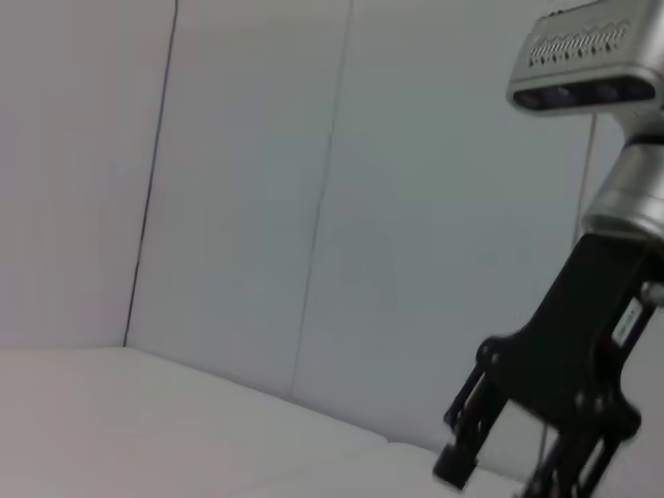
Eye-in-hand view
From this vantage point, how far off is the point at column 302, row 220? 1011 millimeters.
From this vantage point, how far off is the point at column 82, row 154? 1073 millimeters.
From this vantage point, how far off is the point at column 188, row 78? 1169 millimeters.
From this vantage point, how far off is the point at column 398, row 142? 934 millimeters.
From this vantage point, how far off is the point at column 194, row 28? 1172 millimeters.
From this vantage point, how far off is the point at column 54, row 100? 1023 millimeters.
